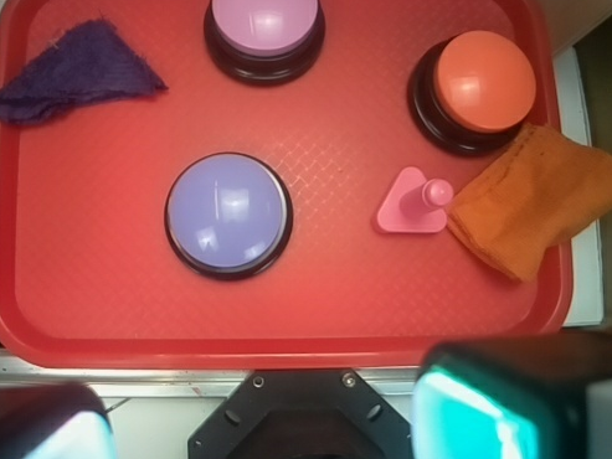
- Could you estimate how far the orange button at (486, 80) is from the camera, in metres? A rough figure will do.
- 0.28 m
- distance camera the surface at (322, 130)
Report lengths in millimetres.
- 301 mm
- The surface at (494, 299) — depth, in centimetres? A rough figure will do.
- 30 cm
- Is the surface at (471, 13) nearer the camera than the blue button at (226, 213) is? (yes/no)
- no
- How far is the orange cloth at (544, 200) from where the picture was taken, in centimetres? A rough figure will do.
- 29 cm
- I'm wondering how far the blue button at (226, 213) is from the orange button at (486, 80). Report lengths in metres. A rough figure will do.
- 0.19 m
